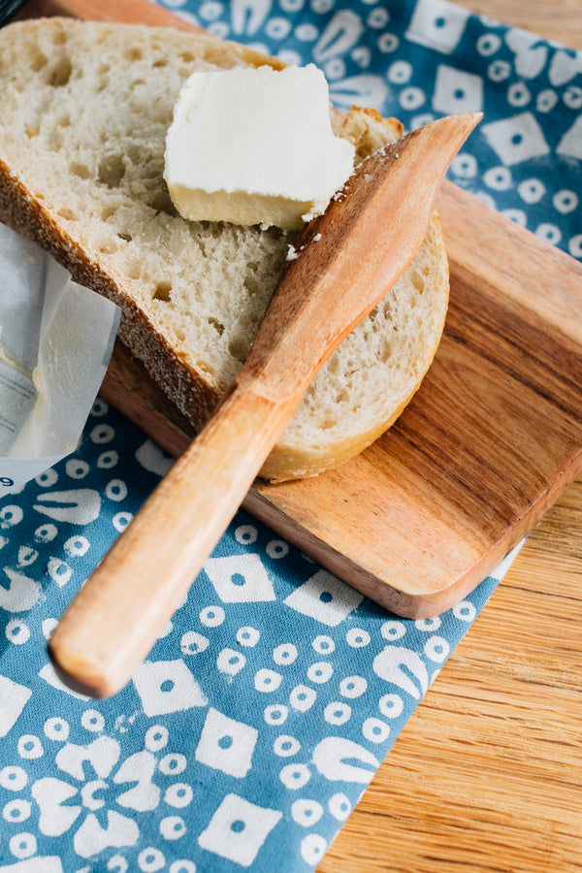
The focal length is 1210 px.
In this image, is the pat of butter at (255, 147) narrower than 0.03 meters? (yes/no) no
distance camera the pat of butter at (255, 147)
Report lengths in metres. 0.311 meters
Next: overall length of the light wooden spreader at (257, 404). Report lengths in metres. 0.161 meters
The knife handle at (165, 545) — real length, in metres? 0.073 meters
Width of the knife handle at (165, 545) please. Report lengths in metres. 0.017 meters
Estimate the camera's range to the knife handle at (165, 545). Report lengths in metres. 0.252 meters
